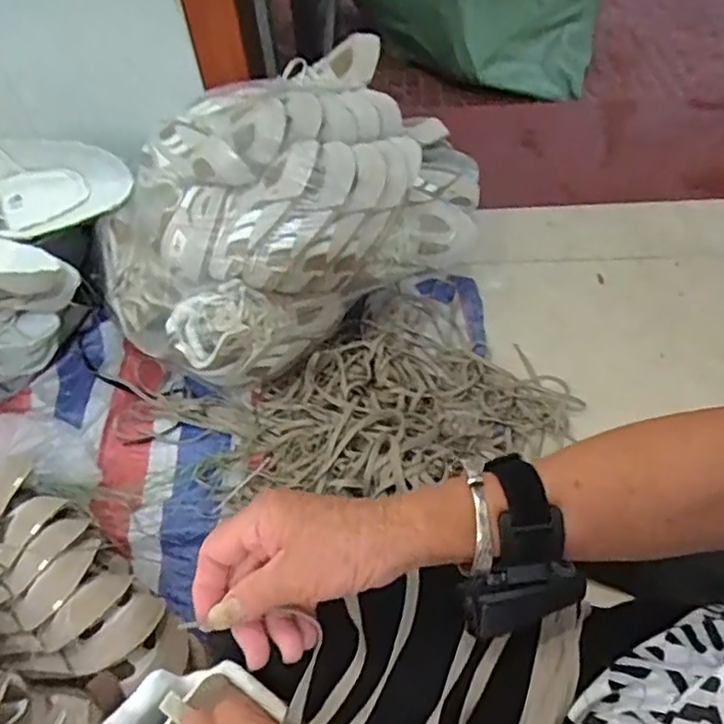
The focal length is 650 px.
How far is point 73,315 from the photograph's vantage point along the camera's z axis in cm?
103.0

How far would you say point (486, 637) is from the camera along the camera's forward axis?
14.53 inches

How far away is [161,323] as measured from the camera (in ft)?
3.103

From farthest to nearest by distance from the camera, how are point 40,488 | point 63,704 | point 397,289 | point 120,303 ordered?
1. point 397,289
2. point 120,303
3. point 40,488
4. point 63,704

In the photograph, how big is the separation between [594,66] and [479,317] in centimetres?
95.5

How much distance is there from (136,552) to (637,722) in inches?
26.96

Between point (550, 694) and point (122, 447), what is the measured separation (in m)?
0.749

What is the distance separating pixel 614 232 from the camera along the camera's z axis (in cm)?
121.1

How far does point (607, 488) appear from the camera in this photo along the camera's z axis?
1.140 feet

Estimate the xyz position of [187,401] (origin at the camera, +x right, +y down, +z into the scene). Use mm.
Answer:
(-264, 60, 990)

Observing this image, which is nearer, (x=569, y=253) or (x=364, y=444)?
(x=364, y=444)

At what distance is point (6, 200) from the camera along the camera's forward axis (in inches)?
39.47

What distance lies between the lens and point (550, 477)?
1.175ft

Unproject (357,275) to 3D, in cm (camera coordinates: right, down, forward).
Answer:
(-0.7, -12.9, 97.8)

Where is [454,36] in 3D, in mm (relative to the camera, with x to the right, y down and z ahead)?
(216, -761, 1529)

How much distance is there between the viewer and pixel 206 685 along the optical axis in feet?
1.280

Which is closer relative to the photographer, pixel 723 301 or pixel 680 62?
pixel 723 301

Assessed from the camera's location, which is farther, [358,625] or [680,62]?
[680,62]

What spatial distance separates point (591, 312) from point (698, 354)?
0.171 m

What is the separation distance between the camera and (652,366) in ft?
3.286

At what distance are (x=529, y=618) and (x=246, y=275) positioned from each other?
62.7cm

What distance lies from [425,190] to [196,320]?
39.7 cm

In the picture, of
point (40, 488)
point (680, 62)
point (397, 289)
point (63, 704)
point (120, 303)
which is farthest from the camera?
point (680, 62)
